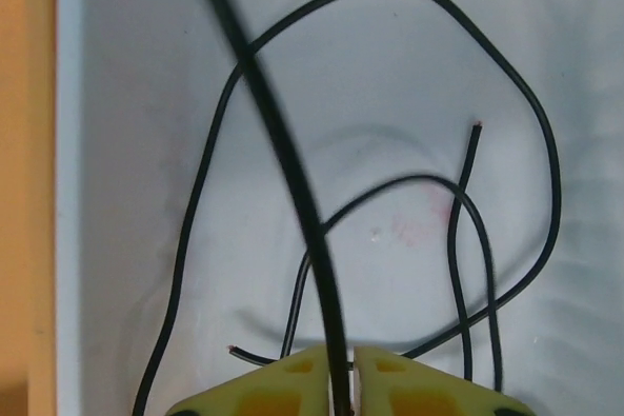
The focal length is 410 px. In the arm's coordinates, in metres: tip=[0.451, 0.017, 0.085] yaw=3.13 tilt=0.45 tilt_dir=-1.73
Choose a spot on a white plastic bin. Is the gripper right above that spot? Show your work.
White plastic bin: pixel (621, 52)
Spot straight below the gripper: (331, 301)
Error right in the picture: about 0.092 m
Error up in the picture: about 0.085 m
Picture right, in the arm's axes = (cos(yaw), sin(yaw)) = (cos(3.13), sin(3.13)) = (-1.000, 0.012)
Picture up, in the arm's axes = (-sin(yaw), cos(yaw)) = (-0.012, -1.000)
Move = error right * picture right + error up * picture up = 0.092 * (-1.000, 0.012) + 0.085 * (-0.012, -1.000) = (-0.093, -0.084) m
New position = tip + move = (0.451, 0.017) + (-0.093, -0.084) = (0.358, -0.067) m
Distance to move = sqrt((-0.093)^2 + (-0.084)^2) = 0.125 m
Lined up (within 0.02 m)? 0.125 >= 0.02, so no
